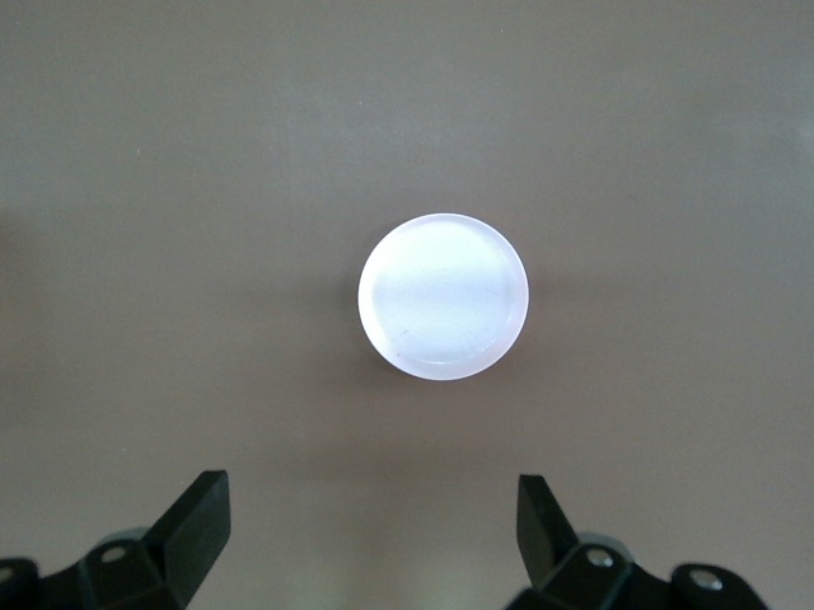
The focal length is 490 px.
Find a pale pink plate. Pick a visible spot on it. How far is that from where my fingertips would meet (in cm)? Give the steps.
Where the fingertips would meet: pixel (377, 486), depth ≈ 16.4 cm
Pale pink plate: pixel (443, 296), depth ≈ 54.6 cm
Forward = object depth − fingertip depth = 54.6 − 16.4 = 38.2 cm
Right of the fingertips ≈ 4.7 cm
Down from the fingertips ≈ -7.1 cm
Total distance = √(forward² + right² + down²) = √(38.2² + 4.7² + (-7.1)²) = 39.1 cm
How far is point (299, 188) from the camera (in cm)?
52.6
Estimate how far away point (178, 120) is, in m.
0.511
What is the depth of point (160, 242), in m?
0.536
